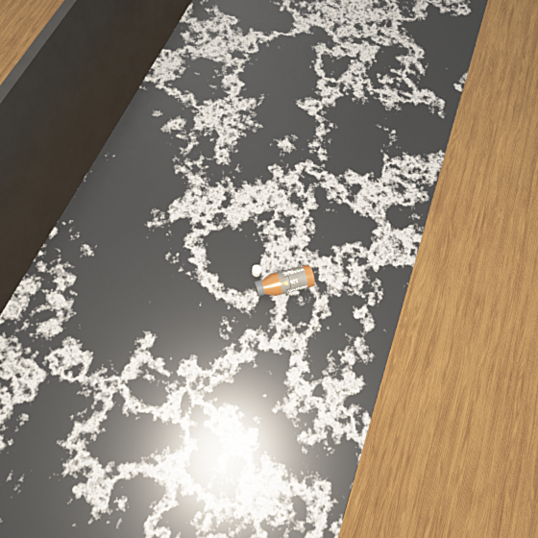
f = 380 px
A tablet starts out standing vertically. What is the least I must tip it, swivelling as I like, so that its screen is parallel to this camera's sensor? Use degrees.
73
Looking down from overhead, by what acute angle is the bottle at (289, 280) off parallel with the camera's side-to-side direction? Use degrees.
15
